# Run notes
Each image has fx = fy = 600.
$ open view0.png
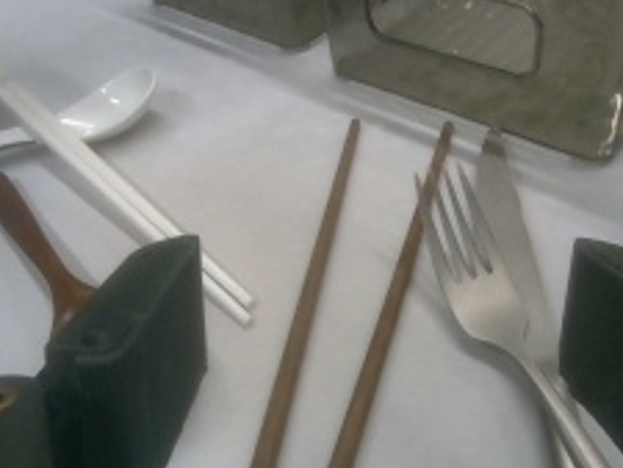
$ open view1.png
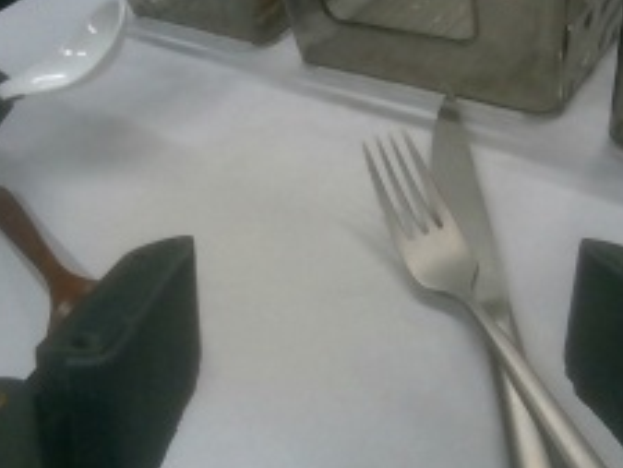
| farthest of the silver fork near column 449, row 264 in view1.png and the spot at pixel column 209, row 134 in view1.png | the spot at pixel column 209, row 134 in view1.png |
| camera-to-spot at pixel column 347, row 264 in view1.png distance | 229 millimeters |
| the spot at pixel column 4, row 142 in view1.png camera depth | 363 millimeters |
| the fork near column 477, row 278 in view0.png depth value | 203 millimeters |
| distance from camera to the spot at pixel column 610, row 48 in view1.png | 273 millimeters |
